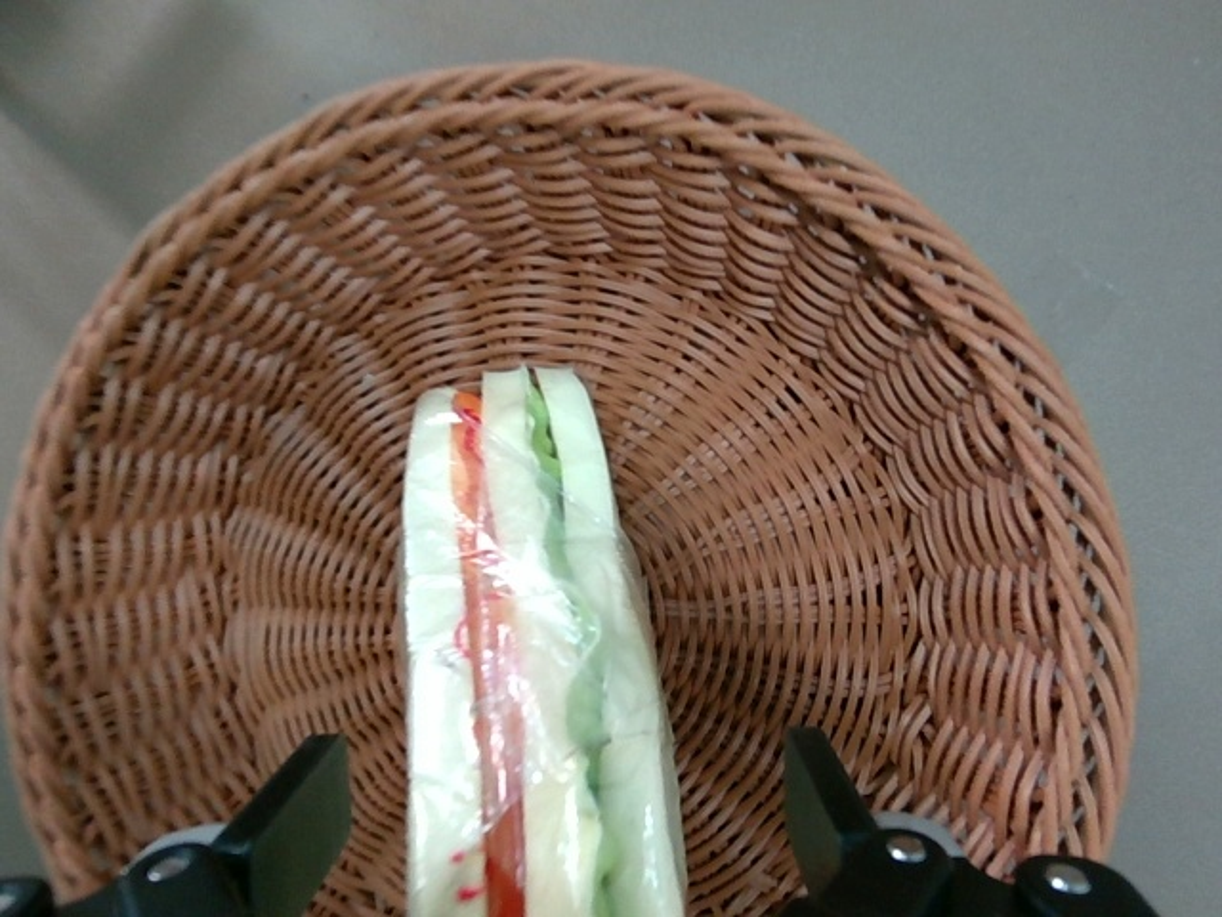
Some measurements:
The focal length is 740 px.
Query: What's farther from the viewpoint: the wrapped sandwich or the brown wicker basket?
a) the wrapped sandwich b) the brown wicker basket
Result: b)
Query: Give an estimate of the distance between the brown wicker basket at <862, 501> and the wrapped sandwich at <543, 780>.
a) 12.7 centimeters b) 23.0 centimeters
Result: a)
